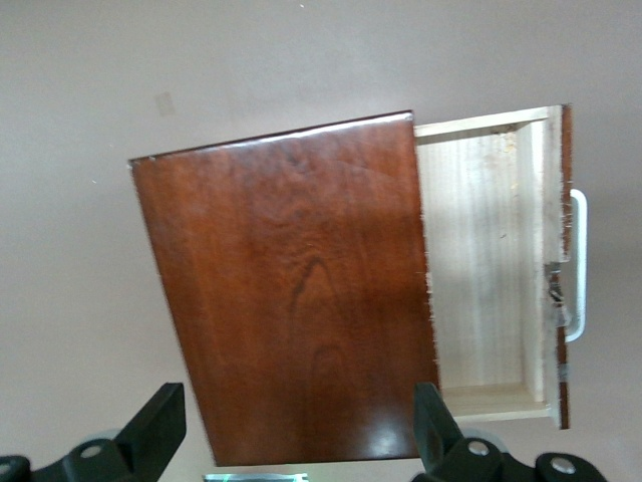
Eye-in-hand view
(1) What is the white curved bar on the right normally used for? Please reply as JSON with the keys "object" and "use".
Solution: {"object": "handle", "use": "pulling the drawer open and pushing it closed"}
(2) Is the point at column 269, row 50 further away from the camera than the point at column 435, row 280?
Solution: Yes
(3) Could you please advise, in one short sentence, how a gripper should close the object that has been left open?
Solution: Push gently and evenly on its front near the handle, keeping it straight so that it doesn't jam.
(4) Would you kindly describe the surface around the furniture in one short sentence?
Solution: It is a plain, smooth, light grey-beige surface.
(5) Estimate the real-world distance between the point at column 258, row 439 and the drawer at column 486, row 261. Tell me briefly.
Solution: About 31.5 centimetres.
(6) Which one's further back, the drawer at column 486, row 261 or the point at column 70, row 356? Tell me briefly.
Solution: Probably the point at column 70, row 356.
